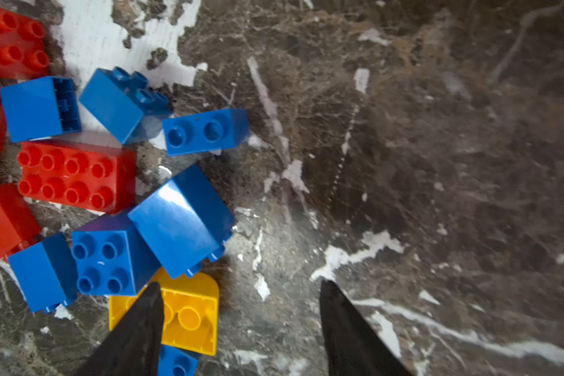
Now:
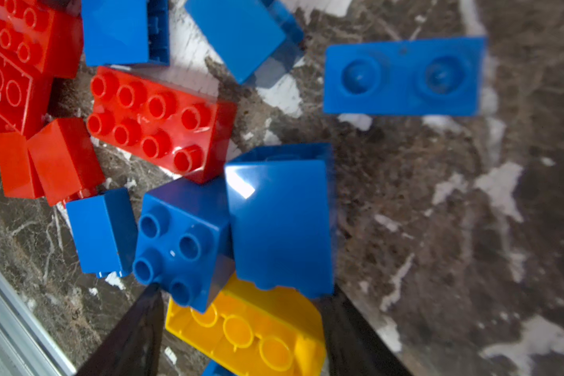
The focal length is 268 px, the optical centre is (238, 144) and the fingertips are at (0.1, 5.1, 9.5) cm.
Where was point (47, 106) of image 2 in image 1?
out of view
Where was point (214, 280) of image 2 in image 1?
[135, 269]
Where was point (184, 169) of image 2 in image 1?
[99, 206]
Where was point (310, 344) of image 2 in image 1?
[213, 303]
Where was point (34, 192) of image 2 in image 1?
out of view
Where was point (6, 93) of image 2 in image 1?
out of view
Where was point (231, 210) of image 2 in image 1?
[134, 220]
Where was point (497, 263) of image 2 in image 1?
[304, 220]
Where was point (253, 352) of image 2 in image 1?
[175, 324]
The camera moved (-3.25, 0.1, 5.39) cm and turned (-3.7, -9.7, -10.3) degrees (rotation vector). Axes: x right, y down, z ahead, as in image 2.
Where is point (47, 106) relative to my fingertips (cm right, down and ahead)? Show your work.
In image 1: out of view, so can't triangulate
Depth ~ 15.1 cm
Right of the camera = (x - centre x) * depth / focal length = (47 - 238) * 15.1 / 268 = -10.8 cm
Down from the camera = (y - centre y) * depth / focal length = (106 - 144) * 15.1 / 268 = -2.1 cm
From the fingertips = (right, down, depth) - fingertips = (-10.8, -2.1, 15.1) - (0.1, 5.1, 9.5) = (-10.9, -7.2, 5.6) cm
Between the fingers? no
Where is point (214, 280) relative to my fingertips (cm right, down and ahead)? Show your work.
In image 1: (135, 269)
Lens distortion: small
With the camera's turn undone = (135, 269) rotated by (3.7, 9.7, 10.3) degrees = (169, 228)
Disparity in y = 228 - 280 = -52 px
Pixels from centre = 228 - 144 = 84 px
Depth = (focal length * move down - pixels from centre * move ahead) / disparity = (268 * 0.1 - 84 * 5.39) / (-52) = (26.8 - 452.76) / (-52) = -425.96 / (-52) = 8.2 cm
Right of the camera ~ -0.7 cm
Down from the camera ~ 3.9 cm
From the fingertips = (right, down, depth) - fingertips = (-0.7, 3.9, 8.2) - (0.1, 5.1, 9.5) = (-0.8, -1.2, -1.3) cm
Between the fingers? maybe
